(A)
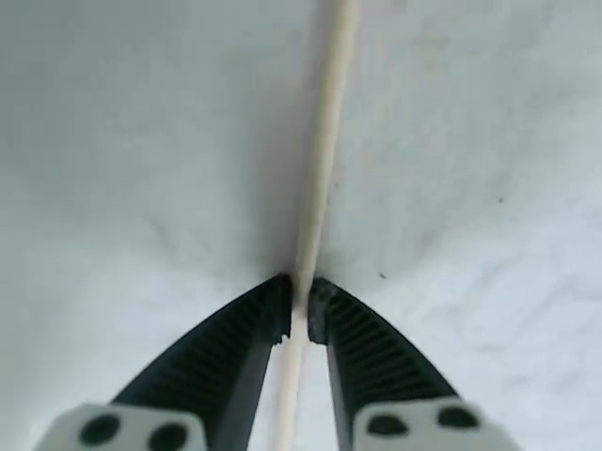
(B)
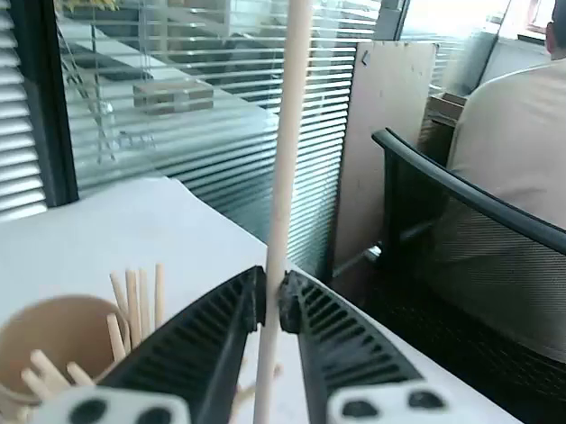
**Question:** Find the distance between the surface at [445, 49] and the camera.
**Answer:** Close to 147.1 cm.

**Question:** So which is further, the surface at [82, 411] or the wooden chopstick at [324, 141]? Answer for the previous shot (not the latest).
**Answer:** That would be the wooden chopstick at [324, 141].

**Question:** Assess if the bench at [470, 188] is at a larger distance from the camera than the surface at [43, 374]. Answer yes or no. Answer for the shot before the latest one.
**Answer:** no

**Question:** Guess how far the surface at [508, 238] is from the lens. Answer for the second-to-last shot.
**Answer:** About 13.2 cm from the camera.

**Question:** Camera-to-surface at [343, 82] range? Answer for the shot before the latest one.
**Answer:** The camera is 11.1 cm from the surface at [343, 82].

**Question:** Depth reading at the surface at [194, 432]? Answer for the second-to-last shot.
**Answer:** 7.3 cm from the camera.

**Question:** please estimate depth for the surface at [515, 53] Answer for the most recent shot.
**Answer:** 183.8 cm or so.

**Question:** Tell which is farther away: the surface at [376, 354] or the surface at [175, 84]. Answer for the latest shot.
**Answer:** I think the surface at [175, 84].

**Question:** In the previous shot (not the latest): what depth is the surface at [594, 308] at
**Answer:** Depth: 14.4 cm.

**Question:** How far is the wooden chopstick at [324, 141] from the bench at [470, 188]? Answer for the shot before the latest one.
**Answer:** The distance is about 4.5 cm.

